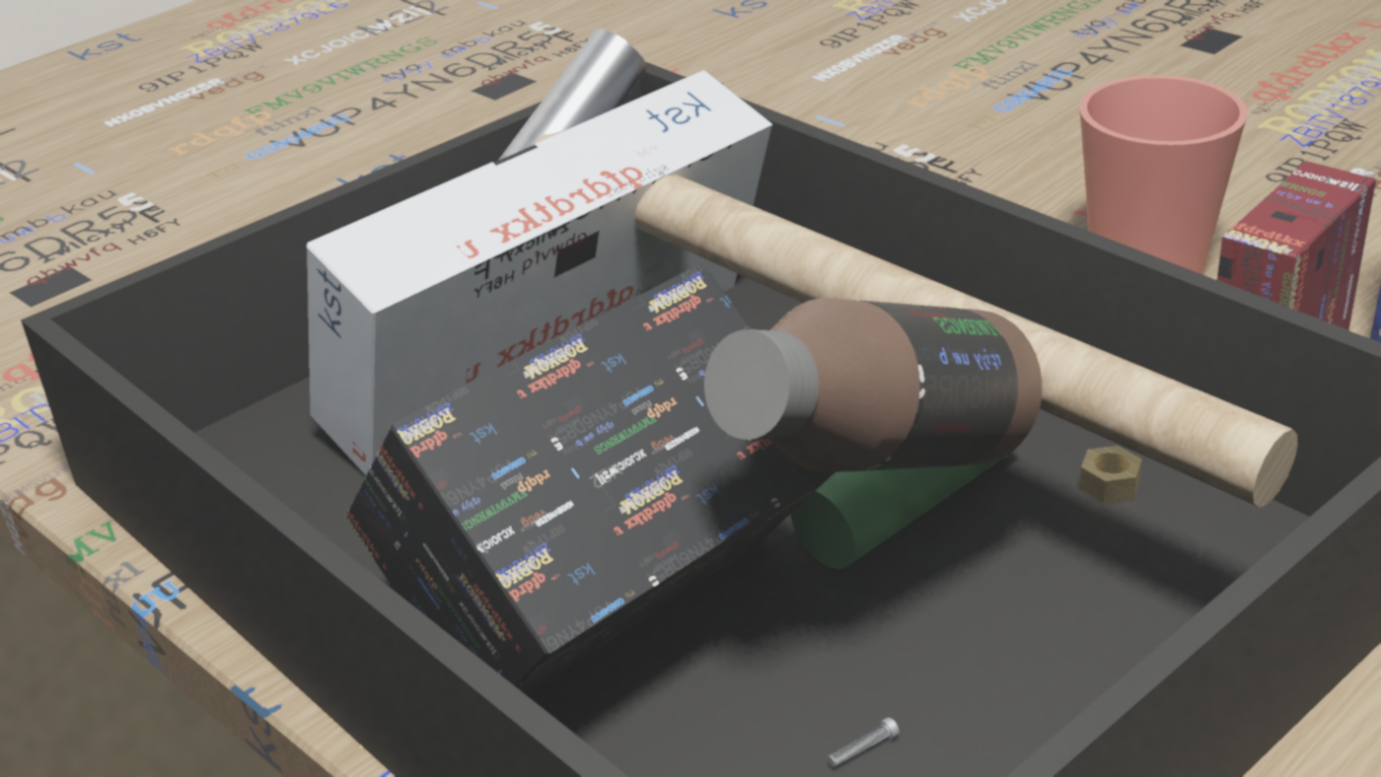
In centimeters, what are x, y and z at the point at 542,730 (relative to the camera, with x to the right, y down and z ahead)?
(-3.7, 8.6, 42.8)

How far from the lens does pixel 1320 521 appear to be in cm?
47.7

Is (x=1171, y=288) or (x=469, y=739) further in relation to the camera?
(x=1171, y=288)

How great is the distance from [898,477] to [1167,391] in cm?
10.2

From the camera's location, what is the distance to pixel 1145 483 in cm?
61.2

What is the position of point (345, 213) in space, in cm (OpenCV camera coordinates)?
(-13.9, -7.1, 68.7)

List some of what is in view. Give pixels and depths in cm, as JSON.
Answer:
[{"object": "nut", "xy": [1110, 474], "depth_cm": 60.1}, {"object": "bolt", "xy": [865, 741], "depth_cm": 51.0}]

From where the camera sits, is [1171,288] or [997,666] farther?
[1171,288]

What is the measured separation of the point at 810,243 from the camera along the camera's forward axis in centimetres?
60.2

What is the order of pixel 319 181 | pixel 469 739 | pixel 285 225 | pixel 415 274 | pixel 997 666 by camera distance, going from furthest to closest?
pixel 319 181, pixel 285 225, pixel 415 274, pixel 997 666, pixel 469 739

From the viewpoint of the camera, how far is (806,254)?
0.599m

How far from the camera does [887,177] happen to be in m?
0.677

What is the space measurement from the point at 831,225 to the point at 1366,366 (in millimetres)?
239

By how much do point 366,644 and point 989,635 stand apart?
0.656ft

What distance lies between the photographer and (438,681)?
0.459 meters

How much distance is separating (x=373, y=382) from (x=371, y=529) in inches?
3.34

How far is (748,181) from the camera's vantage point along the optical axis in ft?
2.282

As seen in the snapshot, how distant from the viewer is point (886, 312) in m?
0.492
